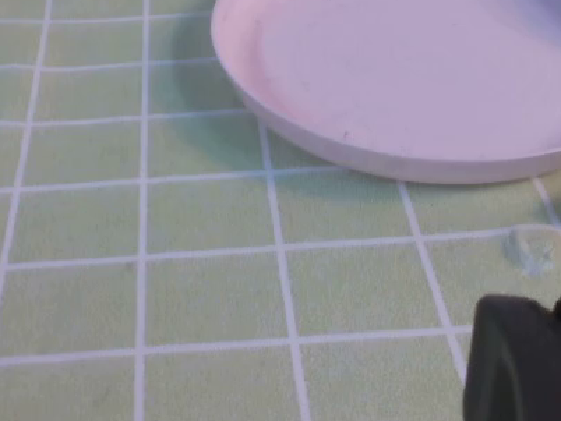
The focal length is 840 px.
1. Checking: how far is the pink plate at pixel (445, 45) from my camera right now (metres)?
I'd say 0.380 m.
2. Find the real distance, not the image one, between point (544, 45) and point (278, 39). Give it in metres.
approx 0.116 m
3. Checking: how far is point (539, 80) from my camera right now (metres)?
Estimated at 0.360 m.
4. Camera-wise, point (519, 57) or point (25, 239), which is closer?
Point (25, 239), by the look of it.
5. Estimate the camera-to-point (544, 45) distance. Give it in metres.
The depth is 0.378 m.
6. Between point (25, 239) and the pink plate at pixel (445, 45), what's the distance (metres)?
Around 0.202 m, point to point.
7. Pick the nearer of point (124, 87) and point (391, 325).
Point (391, 325) is closer to the camera.
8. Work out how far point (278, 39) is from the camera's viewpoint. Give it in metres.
Depth: 0.385 m.
